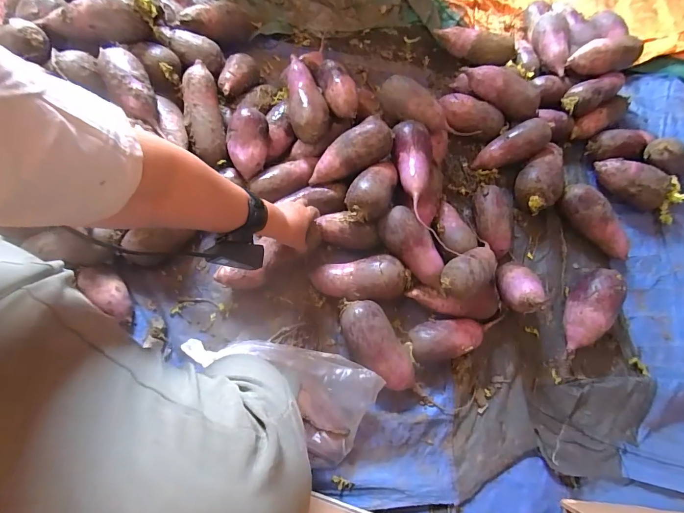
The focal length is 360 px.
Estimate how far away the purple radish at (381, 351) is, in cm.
60.5
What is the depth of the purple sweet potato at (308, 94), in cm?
69.0
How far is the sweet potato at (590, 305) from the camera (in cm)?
65.1
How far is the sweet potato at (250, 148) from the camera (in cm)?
66.6
